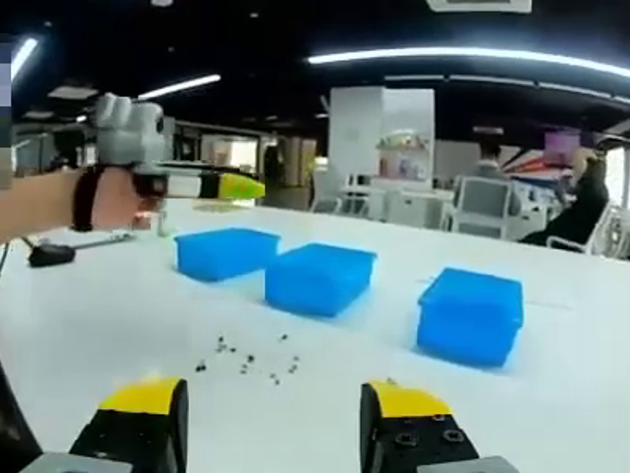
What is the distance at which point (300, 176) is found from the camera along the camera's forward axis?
4.54m

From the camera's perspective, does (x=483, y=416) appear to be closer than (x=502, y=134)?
Yes

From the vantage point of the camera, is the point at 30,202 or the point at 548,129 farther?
the point at 548,129

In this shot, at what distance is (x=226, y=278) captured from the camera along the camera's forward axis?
0.53m

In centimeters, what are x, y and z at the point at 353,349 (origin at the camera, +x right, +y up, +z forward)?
(4.2, -12.0, 34.0)

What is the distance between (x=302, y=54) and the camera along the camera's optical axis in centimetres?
377.9

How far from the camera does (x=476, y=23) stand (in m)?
2.44

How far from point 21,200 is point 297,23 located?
138.45 inches

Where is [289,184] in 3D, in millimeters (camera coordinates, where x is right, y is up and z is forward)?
(-341, 704, 4530)

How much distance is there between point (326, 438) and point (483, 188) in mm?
2655

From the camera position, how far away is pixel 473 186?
2.46 metres

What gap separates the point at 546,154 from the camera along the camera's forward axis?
2624 mm

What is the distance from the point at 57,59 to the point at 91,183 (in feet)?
15.70

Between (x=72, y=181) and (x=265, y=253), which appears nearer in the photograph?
(x=72, y=181)

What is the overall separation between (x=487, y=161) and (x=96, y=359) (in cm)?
293.9

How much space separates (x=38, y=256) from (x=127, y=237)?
277mm

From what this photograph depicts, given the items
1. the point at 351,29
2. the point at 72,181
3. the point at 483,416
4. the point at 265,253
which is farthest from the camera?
the point at 351,29

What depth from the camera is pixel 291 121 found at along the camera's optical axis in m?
4.48

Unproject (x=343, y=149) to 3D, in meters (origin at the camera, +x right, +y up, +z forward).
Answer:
(0.416, 1.205, 4.580)

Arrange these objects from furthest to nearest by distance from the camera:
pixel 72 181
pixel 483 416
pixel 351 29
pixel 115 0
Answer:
pixel 351 29, pixel 115 0, pixel 72 181, pixel 483 416

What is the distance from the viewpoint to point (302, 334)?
0.37 m

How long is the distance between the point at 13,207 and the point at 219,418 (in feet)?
0.88

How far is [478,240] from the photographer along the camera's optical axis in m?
0.98
